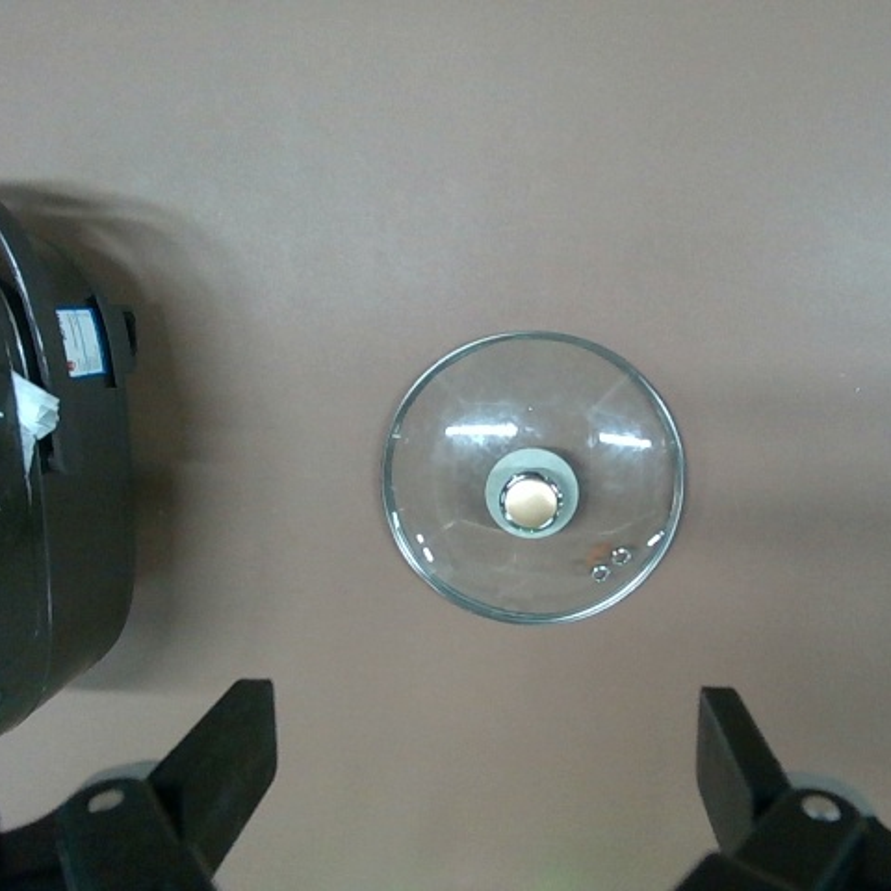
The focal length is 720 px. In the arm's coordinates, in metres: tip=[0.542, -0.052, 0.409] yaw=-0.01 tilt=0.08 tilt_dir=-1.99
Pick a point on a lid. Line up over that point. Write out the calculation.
Lid: at (533, 463)
Where the gripper would land: (536, 453)
Error right in the image ≈ -0.002 m
Error up in the image ≈ -0.007 m
Image right, in the arm's axes = (cos(yaw), sin(yaw)) = (cos(-0.01), sin(-0.01)) = (1.000, -0.010)
Image up, in the arm's axes = (-sin(yaw), cos(yaw)) = (0.010, 1.000)
Move = error right * image right + error up * image up = -0.002 * (1.000, -0.010) + (-0.007) * (0.010, 1.000) = (-0.002, -0.007) m
Goal = tip + move = (0.542, -0.052) + (-0.002, -0.007) = (0.540, -0.059) m
Length of the move = sqrt((-0.002)^2 + (-0.007)^2) = 0.007 m
Lined up before the move (within 0.02 m)? 0.007 < 0.02, so yes
